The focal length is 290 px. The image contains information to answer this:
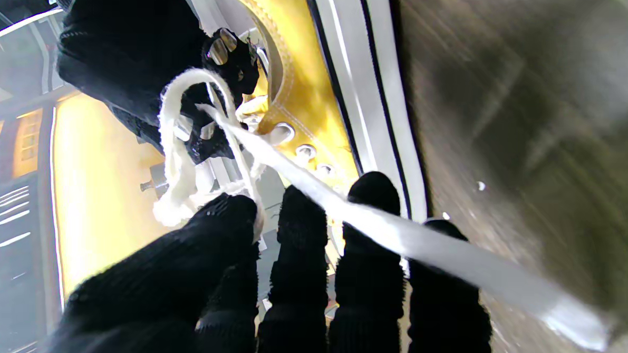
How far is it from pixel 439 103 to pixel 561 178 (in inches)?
2.08

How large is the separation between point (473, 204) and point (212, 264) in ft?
0.376

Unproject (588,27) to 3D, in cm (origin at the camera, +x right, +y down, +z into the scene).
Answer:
(6.3, -3.4, 7.1)

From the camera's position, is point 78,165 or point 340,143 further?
point 78,165

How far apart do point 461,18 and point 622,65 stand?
0.160ft

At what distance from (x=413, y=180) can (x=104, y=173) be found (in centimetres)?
69.7

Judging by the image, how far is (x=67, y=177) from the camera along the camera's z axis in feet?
1.995

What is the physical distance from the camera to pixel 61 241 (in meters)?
0.547

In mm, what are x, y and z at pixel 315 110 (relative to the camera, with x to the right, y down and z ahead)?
(0, -32, 141)

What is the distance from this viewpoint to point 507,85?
96mm

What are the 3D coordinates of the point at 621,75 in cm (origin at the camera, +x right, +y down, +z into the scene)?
(6.9, -2.3, 6.9)

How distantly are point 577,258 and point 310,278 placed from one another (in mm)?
86

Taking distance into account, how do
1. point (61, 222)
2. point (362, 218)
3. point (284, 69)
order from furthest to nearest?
point (61, 222), point (284, 69), point (362, 218)

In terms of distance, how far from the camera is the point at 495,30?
0.304 feet

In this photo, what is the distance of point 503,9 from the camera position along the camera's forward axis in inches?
3.47

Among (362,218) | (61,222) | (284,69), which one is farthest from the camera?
(61,222)

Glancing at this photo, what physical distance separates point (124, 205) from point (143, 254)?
637 mm

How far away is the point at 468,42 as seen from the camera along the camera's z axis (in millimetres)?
103

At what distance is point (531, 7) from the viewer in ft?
0.264

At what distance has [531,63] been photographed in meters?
0.086

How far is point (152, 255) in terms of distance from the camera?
2.38 inches

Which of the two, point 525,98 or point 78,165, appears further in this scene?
point 78,165
